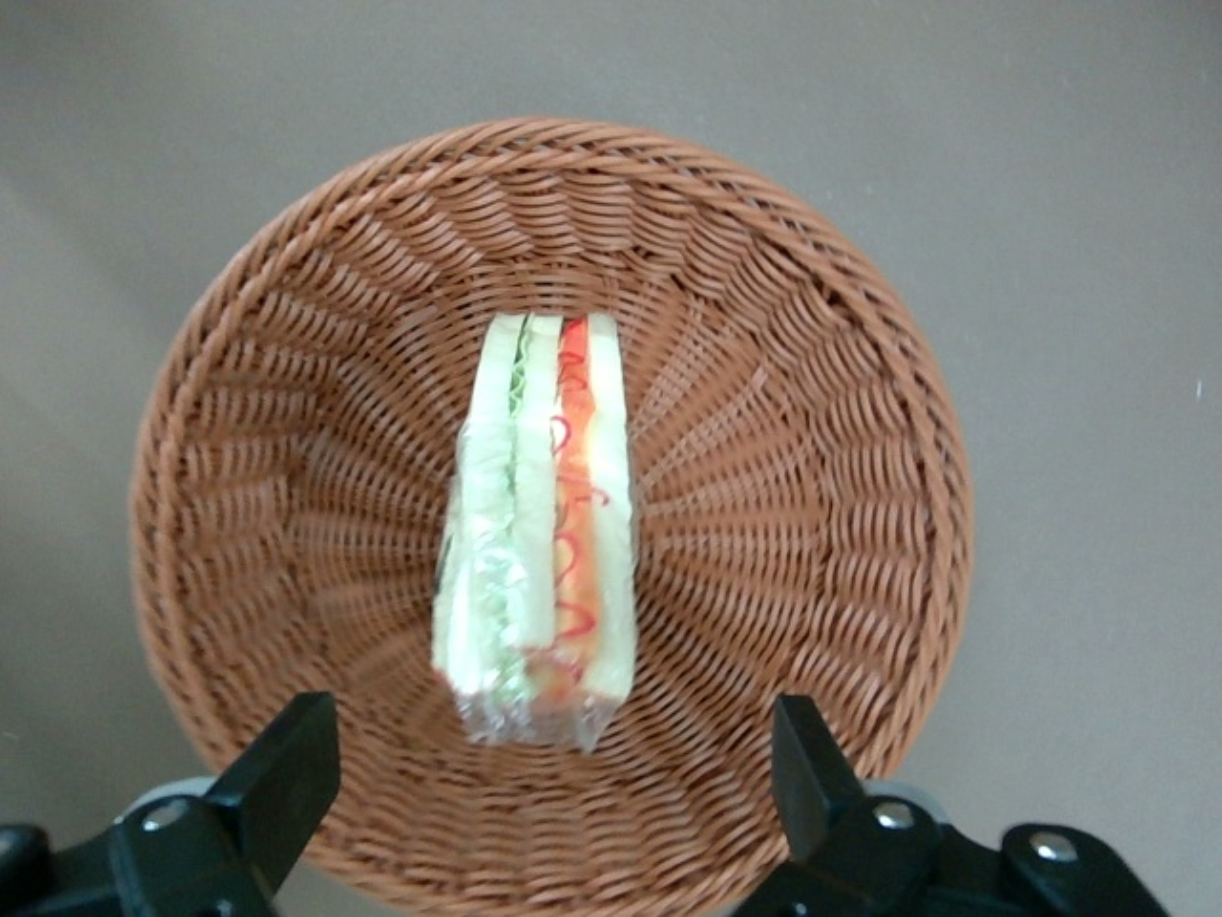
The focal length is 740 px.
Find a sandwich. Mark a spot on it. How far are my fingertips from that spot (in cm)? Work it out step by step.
Where the fingertips would meet: at (561, 705), depth: about 16.3 cm
Sandwich: at (539, 526), depth: about 21.5 cm
Ahead = object depth - fingertip depth = 21.5 - 16.3 = 5.2 cm
Right of the fingertips: about -1.0 cm
Down from the fingertips: about -3.6 cm
Straight-line distance = sqrt(ahead^2 + right^2 + down^2) = sqrt(5.2^2 + (-1.0)^2 + (-3.6)^2) = 6.4 cm
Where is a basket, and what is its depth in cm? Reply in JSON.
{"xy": [802, 478], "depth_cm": 29.9}
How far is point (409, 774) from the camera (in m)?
0.301
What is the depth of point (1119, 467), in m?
0.310
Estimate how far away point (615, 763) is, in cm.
31.0
